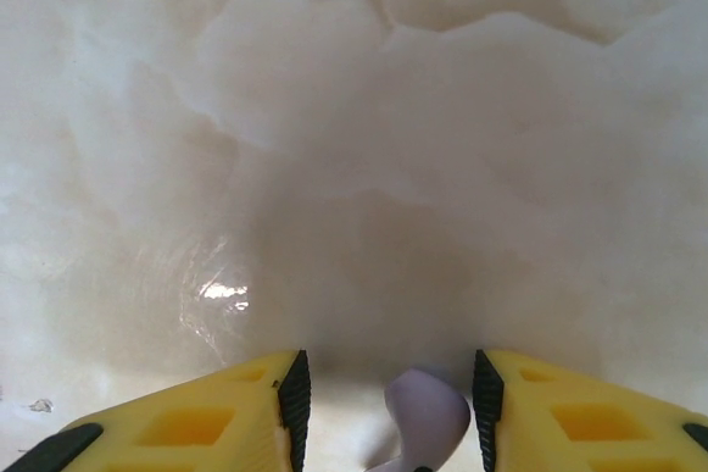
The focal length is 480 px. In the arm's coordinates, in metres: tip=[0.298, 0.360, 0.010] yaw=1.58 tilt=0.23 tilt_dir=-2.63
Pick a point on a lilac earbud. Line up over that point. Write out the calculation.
Lilac earbud: pixel (431, 414)
Spot straight below the gripper: (393, 374)
Gap right in the image ≈ 0.008 m
Gap up in the image ≈ -0.006 m
Image right, in the arm's axes = (cos(yaw), sin(yaw)) = (cos(1.58), sin(1.58)) = (-0.009, 1.000)
Image up, in the arm's axes = (-sin(yaw), cos(yaw)) = (-1.000, -0.009)
Move = gap right × image right + gap up × image up = 0.008 × (-0.009, 1.000) + (-0.006) × (-1.000, -0.009) = (0.006, 0.008) m
New position = tip + move = (0.298, 0.360) + (0.006, 0.008) = (0.304, 0.368) m
Length of the move = √(0.006² + 0.008²) = 0.010 m
Lined up before moving (within 0.02 m)? 0.010 < 0.02, so yes
